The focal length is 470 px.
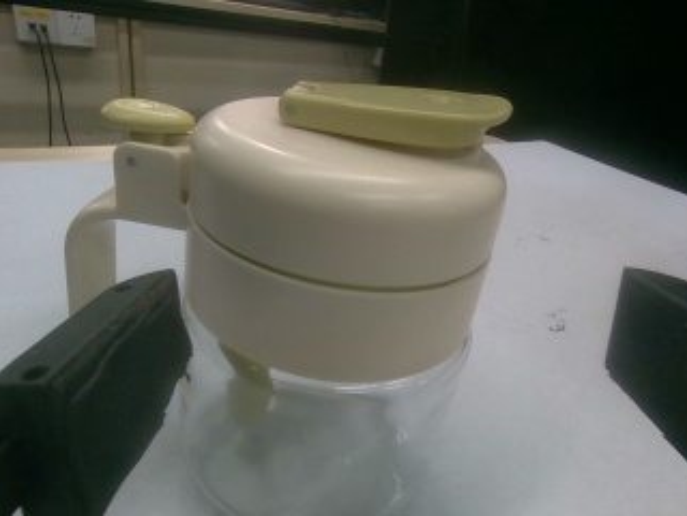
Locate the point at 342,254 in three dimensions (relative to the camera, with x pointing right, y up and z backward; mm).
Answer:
(0, 1, -90)

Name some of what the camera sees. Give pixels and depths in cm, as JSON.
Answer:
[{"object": "jar", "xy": [335, 248], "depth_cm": 9.0}]

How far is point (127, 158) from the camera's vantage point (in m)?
0.11

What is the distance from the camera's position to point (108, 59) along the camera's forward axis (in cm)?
127.0

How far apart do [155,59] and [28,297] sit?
4.339ft

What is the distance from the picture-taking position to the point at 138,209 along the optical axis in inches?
4.63

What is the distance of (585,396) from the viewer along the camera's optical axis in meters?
0.22

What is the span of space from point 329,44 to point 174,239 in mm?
1470

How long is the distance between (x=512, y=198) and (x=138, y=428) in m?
0.44

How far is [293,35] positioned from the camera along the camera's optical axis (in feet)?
4.87

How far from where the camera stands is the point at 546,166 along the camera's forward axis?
0.57m

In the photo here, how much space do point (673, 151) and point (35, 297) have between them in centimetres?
102.9

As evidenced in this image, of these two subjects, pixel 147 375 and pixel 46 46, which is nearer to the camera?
pixel 147 375

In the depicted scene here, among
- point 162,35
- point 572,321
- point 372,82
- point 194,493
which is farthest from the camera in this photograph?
point 372,82

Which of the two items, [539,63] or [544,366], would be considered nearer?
[544,366]

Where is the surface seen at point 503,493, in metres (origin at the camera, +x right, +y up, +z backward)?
(0.059, -0.087, -0.170)

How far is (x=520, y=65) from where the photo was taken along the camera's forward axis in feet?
3.80

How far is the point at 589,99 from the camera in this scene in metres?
1.00
